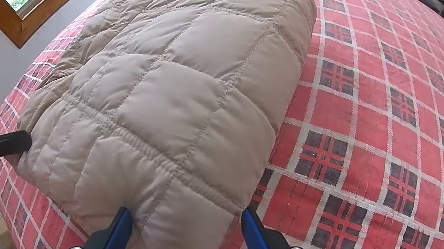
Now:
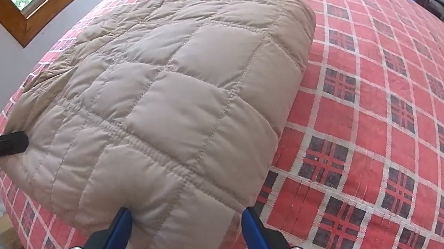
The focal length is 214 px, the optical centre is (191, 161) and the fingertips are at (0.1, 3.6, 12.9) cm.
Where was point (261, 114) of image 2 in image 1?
[258, 107]
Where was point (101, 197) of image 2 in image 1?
[93, 191]
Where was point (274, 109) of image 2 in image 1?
[273, 103]
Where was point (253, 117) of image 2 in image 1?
[250, 110]
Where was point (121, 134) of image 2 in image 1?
[112, 126]
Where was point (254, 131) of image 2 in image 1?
[250, 125]
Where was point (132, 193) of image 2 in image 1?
[123, 188]
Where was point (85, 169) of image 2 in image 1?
[77, 162]
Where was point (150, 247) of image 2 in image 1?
[143, 248]
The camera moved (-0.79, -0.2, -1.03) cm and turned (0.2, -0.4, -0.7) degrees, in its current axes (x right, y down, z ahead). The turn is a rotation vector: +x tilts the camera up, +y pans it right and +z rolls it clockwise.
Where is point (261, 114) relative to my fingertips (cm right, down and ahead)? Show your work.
In image 1: (258, 107)
Lens distortion: small
Corrected for the turn = (258, 107) rotated by (-0.2, 0.4, 0.7) degrees = (260, 109)
Shift in y = 109 - 114 = -5 px, too small to triangulate
Depth ≈ 13.9 cm
Right of the camera ≈ 4.8 cm
Down from the camera ≈ -3.3 cm
From the fingertips = (right, down, depth) - fingertips = (4.8, -3.3, 13.9) - (0.1, 3.6, 12.9) = (4.7, -6.9, 1.0) cm
Is that point where the fingertips would close? no
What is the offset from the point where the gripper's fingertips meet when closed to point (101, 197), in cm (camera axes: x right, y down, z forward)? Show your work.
In image 1: (93, 191)
Lens distortion: too large to triangulate
Depth ≈ 13.9 cm
Right of the camera ≈ -6.3 cm
Down from the camera ≈ 2.5 cm
From the fingertips = (right, down, depth) - fingertips = (-6.3, 2.5, 13.9) - (0.1, 3.6, 12.9) = (-6.4, -1.1, 1.0) cm
Is that point where the fingertips would close? no
